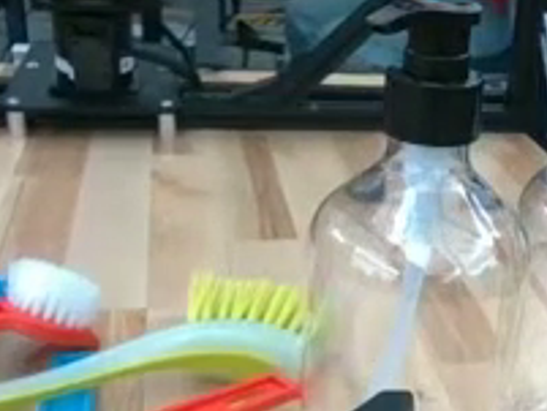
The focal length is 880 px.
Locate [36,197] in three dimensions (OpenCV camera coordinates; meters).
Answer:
(-0.147, -0.003, 0.629)

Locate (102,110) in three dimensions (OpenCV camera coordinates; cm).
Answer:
(-12.7, -7.2, 75.0)

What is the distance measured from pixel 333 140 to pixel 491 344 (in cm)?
47.6

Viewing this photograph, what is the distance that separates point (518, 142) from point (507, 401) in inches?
19.34

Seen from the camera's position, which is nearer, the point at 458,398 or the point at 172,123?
the point at 458,398

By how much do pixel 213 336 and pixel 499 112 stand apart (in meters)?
0.49

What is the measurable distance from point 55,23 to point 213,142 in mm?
144

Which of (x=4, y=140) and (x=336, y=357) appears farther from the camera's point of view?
(x=4, y=140)

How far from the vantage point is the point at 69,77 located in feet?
2.52

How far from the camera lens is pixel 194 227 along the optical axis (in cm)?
58.9

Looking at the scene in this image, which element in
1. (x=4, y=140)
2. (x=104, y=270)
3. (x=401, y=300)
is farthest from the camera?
(x=4, y=140)

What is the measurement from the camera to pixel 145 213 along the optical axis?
23.91 inches

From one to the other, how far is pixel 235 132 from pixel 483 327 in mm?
502

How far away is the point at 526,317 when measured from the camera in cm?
31.3

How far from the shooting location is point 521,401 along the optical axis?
32.9 cm

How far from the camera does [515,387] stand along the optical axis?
32.5cm

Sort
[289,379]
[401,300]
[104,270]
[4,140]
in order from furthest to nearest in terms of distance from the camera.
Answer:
[4,140]
[104,270]
[289,379]
[401,300]

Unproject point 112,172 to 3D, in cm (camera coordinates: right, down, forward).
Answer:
(-10.8, -2.1, 67.4)

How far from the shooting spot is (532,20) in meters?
0.76

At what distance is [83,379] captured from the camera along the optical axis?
1.226 feet

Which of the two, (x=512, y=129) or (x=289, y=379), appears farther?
(x=512, y=129)

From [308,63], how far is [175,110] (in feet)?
0.38

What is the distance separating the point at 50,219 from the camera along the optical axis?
0.60 metres
